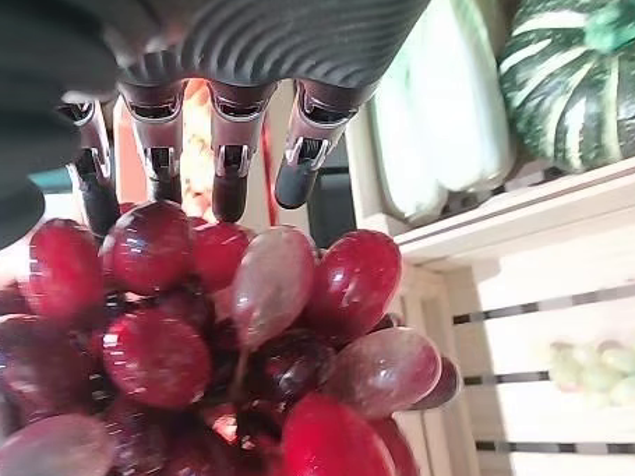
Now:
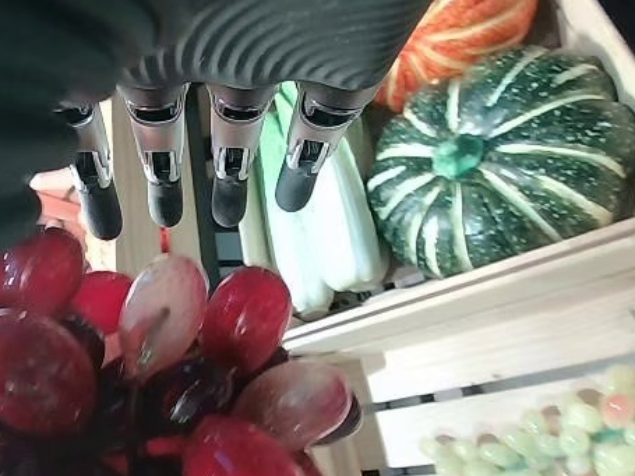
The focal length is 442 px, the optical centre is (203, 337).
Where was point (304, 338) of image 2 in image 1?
[412, 244]
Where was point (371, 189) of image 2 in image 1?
[505, 70]
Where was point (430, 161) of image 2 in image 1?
[582, 32]
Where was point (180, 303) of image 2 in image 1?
moved
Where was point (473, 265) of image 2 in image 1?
[623, 155]
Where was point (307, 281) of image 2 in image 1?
[419, 183]
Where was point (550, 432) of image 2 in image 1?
out of view
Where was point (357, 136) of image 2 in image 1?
[490, 5]
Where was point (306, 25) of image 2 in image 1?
on the gripper
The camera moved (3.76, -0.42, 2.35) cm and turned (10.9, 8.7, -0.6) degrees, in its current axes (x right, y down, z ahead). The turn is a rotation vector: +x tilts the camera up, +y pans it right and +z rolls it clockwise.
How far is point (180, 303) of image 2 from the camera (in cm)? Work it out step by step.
Same point in image 1: it moved, so can't triangulate
Depth by eye ≈ 10.1 cm
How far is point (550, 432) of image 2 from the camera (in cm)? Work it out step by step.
Same point in image 1: out of view, so can't triangulate
Depth by eye ≈ 39.4 cm
